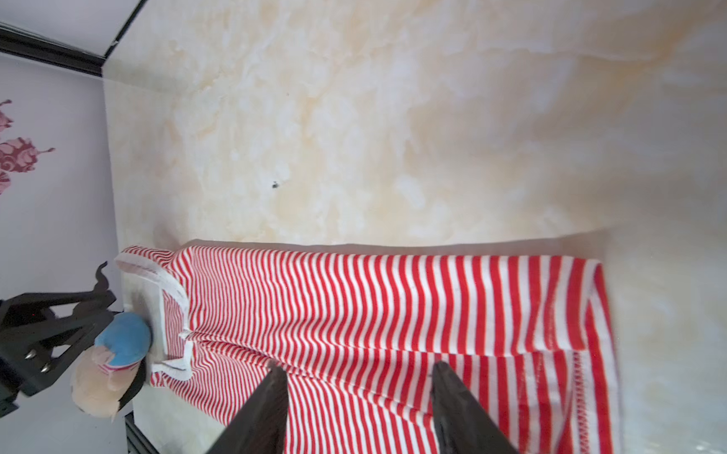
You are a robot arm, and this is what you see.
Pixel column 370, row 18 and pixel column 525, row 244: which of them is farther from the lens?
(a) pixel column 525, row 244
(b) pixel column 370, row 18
b
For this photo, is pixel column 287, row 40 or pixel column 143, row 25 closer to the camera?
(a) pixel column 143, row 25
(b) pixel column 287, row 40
b
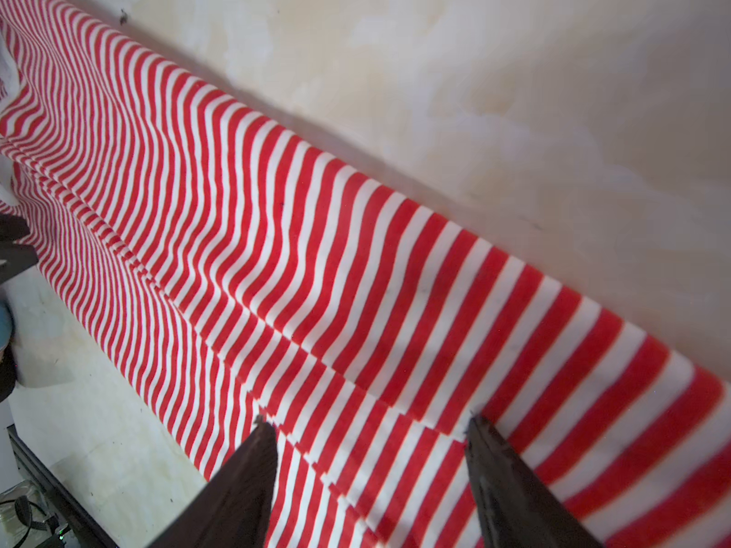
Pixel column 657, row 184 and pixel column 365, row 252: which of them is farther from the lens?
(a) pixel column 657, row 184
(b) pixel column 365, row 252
b
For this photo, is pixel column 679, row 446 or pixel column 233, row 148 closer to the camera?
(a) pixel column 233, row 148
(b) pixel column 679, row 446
b
